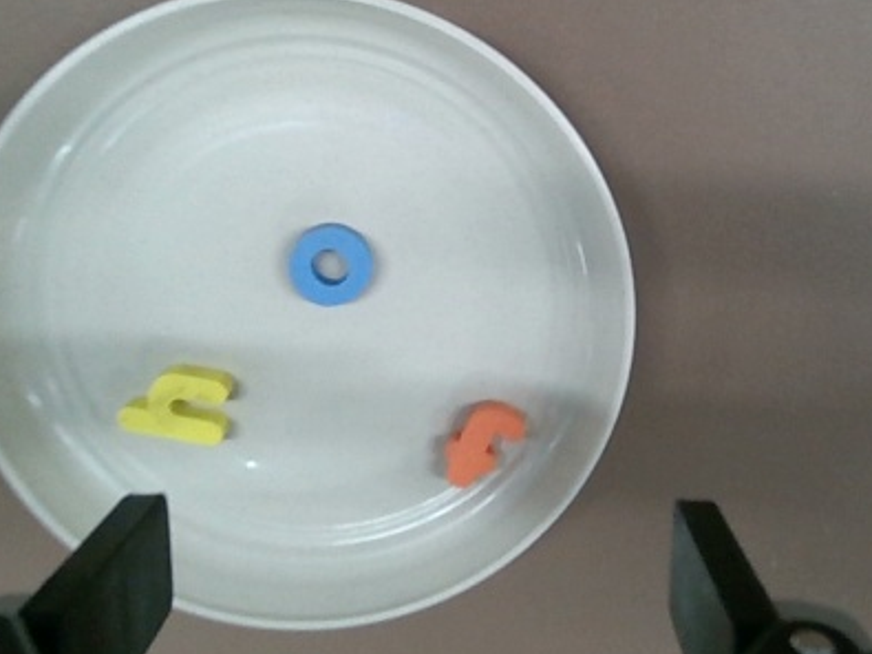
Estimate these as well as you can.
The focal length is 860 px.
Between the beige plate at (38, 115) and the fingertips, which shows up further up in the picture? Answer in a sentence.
In the picture, the beige plate at (38, 115) appears further up.
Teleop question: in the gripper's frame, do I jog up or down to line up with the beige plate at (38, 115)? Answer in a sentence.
For pointing at the beige plate at (38, 115), the required vertical shift in the end effector's frame is up.
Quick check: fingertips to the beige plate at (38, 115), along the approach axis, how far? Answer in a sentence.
Along where the gripper points, the separation between its tips and the beige plate at (38, 115) is 8.2 cm.
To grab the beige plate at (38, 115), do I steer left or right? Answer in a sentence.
Compared with the jaws, the beige plate at (38, 115) is off to the left.
